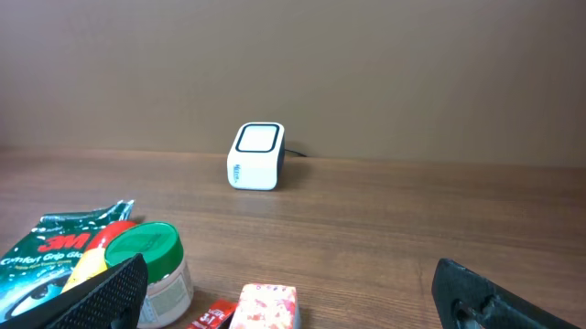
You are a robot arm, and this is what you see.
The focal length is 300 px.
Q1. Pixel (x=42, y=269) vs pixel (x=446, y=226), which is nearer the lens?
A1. pixel (x=42, y=269)

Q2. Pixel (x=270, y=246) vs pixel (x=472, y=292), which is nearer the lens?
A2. pixel (x=472, y=292)

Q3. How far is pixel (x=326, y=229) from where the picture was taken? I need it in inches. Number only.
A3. 16.4

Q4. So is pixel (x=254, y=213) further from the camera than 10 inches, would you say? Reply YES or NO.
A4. YES

